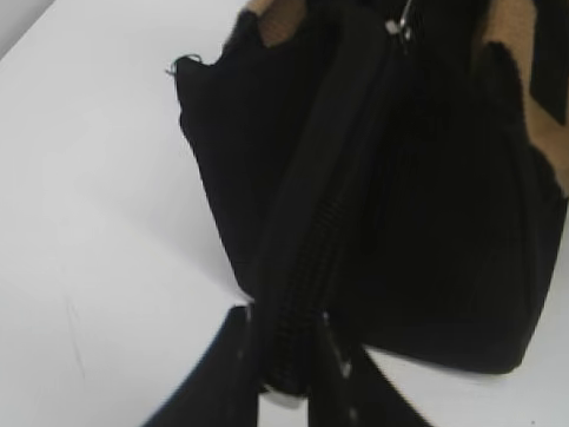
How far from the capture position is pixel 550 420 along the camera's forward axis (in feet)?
0.900

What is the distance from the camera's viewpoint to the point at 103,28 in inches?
18.03

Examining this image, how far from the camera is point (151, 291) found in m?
0.350

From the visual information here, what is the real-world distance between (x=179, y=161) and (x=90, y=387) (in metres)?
0.151

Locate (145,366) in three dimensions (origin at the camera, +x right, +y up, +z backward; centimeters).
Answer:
(-7.9, -8.6, -33.1)

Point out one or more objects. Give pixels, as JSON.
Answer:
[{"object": "zipper", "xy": [325, 227]}]

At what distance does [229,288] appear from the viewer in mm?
341

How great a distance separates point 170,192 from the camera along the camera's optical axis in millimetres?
379

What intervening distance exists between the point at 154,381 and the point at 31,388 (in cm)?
7.8

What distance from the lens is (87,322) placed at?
351mm

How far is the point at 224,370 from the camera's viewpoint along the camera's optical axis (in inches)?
3.60

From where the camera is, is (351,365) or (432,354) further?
(432,354)

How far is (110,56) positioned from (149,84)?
0.049m

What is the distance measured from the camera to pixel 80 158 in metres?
0.407

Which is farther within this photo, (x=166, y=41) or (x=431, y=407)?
(x=166, y=41)

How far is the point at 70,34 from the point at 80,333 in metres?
0.249

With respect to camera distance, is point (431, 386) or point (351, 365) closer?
point (351, 365)

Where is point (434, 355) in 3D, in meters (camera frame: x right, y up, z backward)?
(0.074, -0.070, -0.291)
